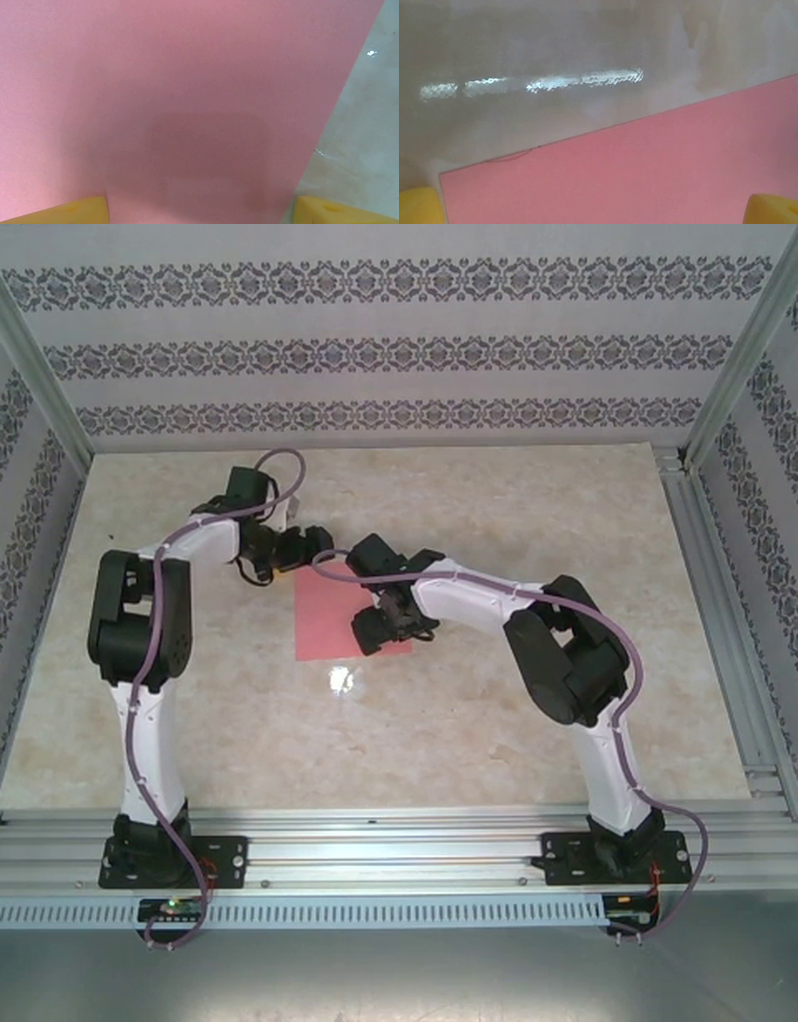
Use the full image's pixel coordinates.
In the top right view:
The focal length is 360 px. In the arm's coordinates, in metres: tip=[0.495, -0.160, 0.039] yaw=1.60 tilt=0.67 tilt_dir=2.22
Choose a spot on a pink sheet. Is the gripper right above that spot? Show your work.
Pink sheet: at (669, 195)
Going straight down, the gripper lands at: (558, 184)
Offset right in the picture ≈ 0.047 m
Offset up in the picture ≈ -0.013 m
Picture right, in the arm's axes = (cos(yaw), sin(yaw)) = (cos(1.60), sin(1.60)) = (-0.029, 1.000)
Picture up, in the arm's axes = (-sin(yaw), cos(yaw)) = (-1.000, -0.029)
Move = offset right × picture right + offset up × picture up = 0.047 × (-0.029, 1.000) + (-0.013) × (-1.000, -0.029) = (0.012, 0.047) m
Goal = tip + move = (0.495, -0.160) + (0.012, 0.047) = (0.507, -0.113) m
Distance to move = √(0.012² + 0.047²) = 0.049 m
Lined up (within 0.02 m)? 0.049 ≥ 0.02, so no
